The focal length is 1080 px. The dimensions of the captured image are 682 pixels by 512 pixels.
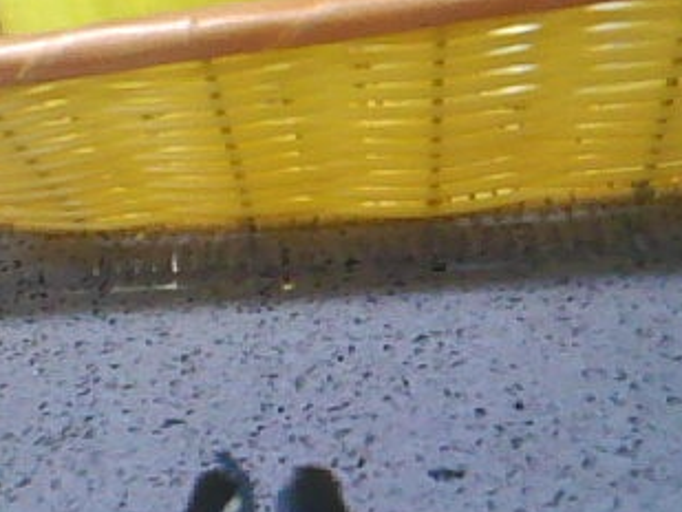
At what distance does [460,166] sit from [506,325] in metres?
0.036

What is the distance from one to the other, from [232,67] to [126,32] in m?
0.021

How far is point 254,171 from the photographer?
0.236 meters

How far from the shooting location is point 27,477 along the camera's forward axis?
20.1cm

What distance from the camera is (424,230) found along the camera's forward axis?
0.261 m

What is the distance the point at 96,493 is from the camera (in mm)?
196

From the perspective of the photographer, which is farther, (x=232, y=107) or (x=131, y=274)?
(x=131, y=274)

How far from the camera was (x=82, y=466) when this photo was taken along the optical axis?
0.202 metres

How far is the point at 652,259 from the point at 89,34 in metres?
0.130

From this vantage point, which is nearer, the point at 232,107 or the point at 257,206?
the point at 232,107

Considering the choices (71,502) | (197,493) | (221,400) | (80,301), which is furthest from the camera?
(80,301)

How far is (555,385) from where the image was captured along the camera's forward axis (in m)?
0.211

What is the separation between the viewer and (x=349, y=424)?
0.207 metres

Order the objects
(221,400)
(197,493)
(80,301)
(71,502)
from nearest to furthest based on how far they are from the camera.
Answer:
(197,493), (71,502), (221,400), (80,301)

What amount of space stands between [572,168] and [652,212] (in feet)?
0.099

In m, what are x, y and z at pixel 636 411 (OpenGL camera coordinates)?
(0.054, -0.028, -0.204)

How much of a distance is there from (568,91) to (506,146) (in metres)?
0.019

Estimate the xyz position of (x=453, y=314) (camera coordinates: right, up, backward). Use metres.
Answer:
(0.024, -0.012, -0.233)

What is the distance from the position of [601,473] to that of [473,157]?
0.244 ft

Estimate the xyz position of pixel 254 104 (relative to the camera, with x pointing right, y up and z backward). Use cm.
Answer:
(-1.7, 3.0, -21.6)

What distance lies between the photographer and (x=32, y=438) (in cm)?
20.9

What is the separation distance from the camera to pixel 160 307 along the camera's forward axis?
244 millimetres
